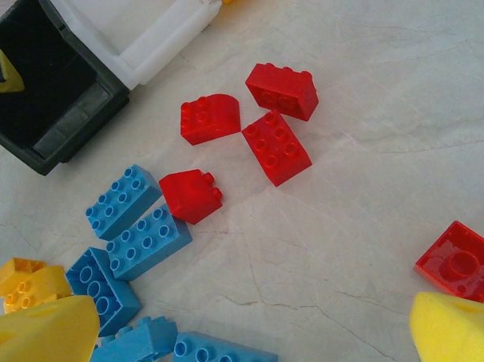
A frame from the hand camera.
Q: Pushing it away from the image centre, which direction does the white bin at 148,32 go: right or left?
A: left
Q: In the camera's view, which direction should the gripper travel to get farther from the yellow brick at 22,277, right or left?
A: right
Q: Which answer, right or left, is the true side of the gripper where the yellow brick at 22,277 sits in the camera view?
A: left
